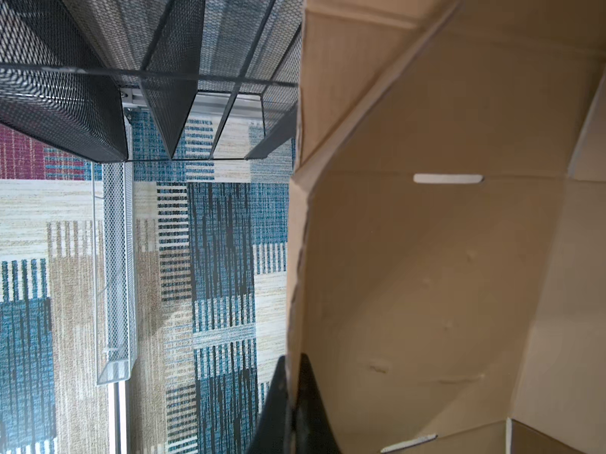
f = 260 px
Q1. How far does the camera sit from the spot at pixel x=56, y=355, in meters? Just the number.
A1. 0.475

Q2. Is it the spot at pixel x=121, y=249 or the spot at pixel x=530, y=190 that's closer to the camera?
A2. spot at pixel x=530, y=190

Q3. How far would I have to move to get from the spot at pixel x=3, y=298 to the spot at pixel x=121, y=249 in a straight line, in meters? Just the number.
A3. 0.209

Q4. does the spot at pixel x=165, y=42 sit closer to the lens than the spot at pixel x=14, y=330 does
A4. Yes

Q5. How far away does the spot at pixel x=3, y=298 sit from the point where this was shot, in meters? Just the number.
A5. 0.444

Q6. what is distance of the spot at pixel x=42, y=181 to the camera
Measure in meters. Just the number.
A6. 0.465

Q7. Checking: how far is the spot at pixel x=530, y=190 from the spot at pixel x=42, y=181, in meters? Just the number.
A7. 0.708

